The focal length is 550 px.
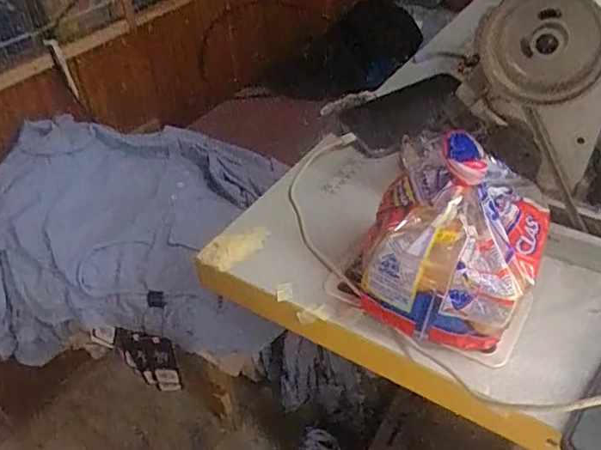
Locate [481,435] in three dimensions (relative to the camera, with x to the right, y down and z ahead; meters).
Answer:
(0.339, 0.396, 1.029)

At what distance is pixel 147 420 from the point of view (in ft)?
3.645

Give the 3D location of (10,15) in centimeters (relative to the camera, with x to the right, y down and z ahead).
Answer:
(-39.7, -28.8, 75.1)

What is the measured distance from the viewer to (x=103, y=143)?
2.720 feet

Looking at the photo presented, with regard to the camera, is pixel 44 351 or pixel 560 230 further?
pixel 44 351

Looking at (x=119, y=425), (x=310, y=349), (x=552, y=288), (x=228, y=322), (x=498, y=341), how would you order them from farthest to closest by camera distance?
(x=119, y=425)
(x=310, y=349)
(x=228, y=322)
(x=552, y=288)
(x=498, y=341)

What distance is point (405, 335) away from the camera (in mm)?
402

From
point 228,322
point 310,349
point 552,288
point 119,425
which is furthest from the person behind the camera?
point 119,425

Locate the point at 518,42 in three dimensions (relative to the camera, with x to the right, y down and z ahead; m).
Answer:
(0.169, -0.142, 0.425)

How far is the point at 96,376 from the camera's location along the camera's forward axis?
1.193 metres

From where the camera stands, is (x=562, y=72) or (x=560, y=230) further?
(x=560, y=230)

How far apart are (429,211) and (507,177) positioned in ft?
0.231

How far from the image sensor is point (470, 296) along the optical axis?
14.49 inches

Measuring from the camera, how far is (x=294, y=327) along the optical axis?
1.467ft

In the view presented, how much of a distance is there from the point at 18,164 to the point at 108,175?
0.407 ft

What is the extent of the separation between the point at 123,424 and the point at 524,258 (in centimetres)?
97.2

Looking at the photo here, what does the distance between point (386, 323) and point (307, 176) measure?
7.87 inches

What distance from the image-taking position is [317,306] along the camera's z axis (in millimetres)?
432

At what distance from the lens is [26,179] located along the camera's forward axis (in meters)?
0.784

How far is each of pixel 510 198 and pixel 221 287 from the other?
24.5cm

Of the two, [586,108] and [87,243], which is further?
[87,243]

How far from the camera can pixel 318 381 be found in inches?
37.68

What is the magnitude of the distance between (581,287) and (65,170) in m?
0.680
